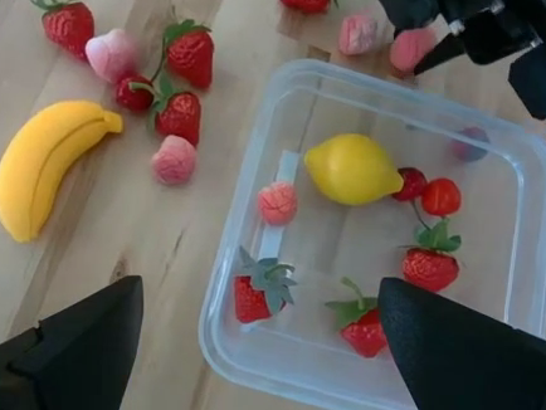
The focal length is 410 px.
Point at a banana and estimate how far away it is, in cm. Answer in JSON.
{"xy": [44, 167], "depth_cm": 23.2}
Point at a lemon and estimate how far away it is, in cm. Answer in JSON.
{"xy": [354, 169], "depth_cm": 23.9}
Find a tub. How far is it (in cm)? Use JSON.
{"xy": [526, 264], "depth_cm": 28.2}
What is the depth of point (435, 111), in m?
0.296
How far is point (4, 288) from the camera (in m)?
0.243
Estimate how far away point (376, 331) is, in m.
0.232
